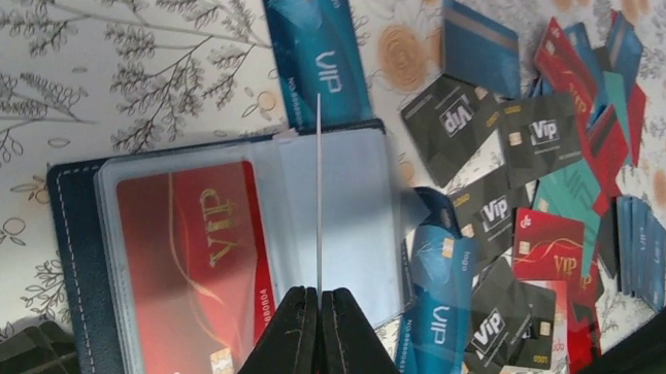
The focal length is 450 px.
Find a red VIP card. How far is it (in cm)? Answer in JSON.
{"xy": [199, 275], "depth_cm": 16.6}
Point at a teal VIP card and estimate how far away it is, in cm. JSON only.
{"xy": [566, 193], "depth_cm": 33.8}
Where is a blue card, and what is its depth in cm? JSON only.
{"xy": [305, 2], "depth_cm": 22.1}
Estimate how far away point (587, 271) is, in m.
0.349
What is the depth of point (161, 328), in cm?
15.7
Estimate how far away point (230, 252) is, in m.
0.174
